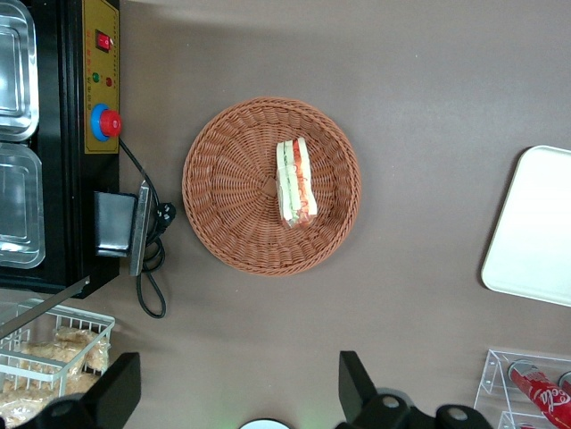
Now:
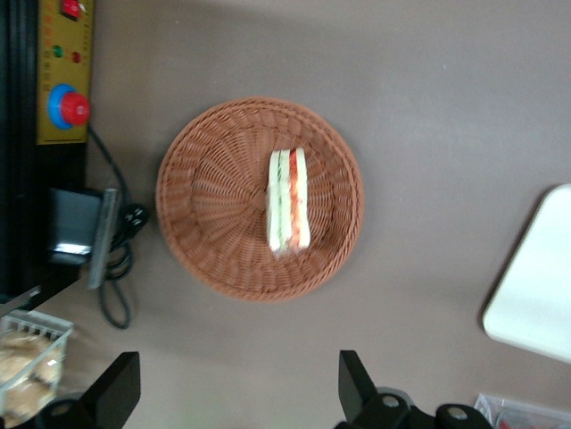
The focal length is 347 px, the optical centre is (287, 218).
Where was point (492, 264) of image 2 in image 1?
[482, 223]
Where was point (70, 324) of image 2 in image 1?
[112, 319]
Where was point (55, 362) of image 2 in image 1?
[102, 353]
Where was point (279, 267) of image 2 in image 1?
[293, 246]
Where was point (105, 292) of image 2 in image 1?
[142, 285]
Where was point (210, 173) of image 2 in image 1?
[226, 168]
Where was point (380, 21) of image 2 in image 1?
[357, 25]
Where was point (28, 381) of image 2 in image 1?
[81, 371]
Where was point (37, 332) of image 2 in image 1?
[85, 327]
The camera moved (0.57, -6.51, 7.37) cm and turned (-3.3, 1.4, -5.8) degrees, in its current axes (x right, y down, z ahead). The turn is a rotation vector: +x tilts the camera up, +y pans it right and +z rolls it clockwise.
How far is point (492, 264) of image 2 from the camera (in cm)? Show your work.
In image 1: (482, 223)
Lens distortion: small
Corrected for the turn = (482, 223) rotated by (3.3, -1.4, 5.8) degrees = (470, 222)
Shift in y = 222 − 264 = -42 px
Pixels from centre = 222 − 218 = 4 px
Depth = (focal length × move down − pixels from centre × move ahead) / shift = (347 × (-6.51) − 4 × 7.37) / (-42) = (-2258.97 − 29.48) / (-42) = -2288.45 / (-42) = 54.5 cm
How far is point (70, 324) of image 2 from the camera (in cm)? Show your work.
In image 1: (112, 319)
Lens distortion: small
Corrected for the turn = (112, 319) rotated by (3.3, -1.4, 5.8) degrees = (95, 280)
Shift in y = 280 − 324 = -44 px
Pixels from centre = 280 − 218 = 62 px
Depth = (focal length × move down − pixels from centre × move ahead) / shift = (347 × (-6.51) − 62 × 7.37) / (-44) = (-2258.97 − 456.94) / (-44) = -2715.91 / (-44) = 61.7 cm
